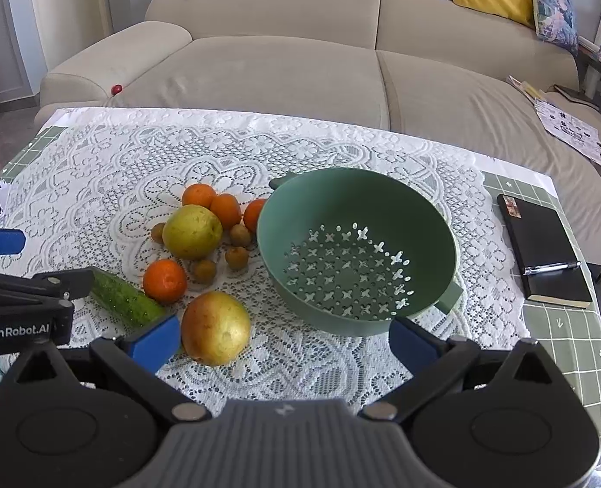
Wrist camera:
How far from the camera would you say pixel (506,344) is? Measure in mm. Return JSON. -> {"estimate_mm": 318}
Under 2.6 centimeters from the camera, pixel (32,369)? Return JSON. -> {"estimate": false}
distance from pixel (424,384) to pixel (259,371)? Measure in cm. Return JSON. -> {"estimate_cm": 25.3}
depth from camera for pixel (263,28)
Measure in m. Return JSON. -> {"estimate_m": 1.055}
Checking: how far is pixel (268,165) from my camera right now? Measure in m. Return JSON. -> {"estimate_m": 0.498}
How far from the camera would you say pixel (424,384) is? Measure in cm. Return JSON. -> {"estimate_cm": 6.7}
